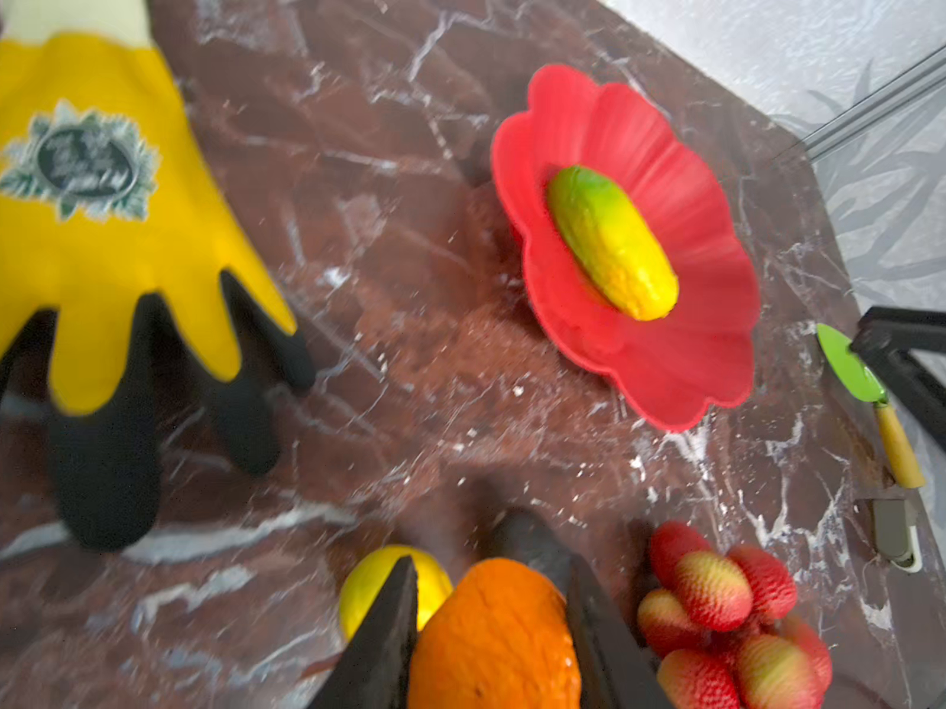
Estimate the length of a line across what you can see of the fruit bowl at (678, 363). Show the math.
Physical size ≈ 24.5 cm
Edges: (553, 65), (696, 423)
Size in the image = √((696 − 553)² + (423 − 65)²) = 386 px
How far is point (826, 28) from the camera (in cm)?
52.6
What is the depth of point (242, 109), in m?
0.213
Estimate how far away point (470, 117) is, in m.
0.296
